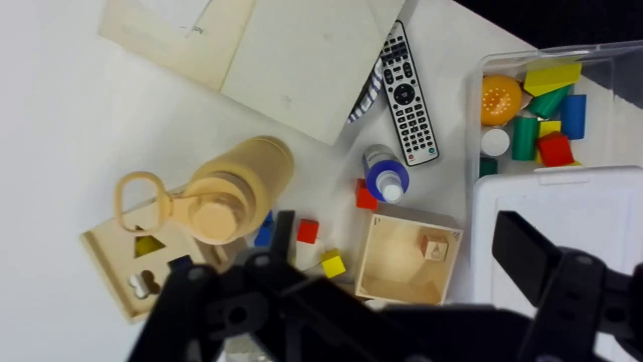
(1) Range to the point at (374,188) in mm?
Solution: About 441 mm
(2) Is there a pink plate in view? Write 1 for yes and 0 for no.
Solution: 0
(3) Find an open wooden tray and give the pixel.
Solution: (397,262)
(4) Judge whether the point at (413,64) lies more than 700 mm away from the camera. Write 1 for yes and 0 for no.
Solution: 0
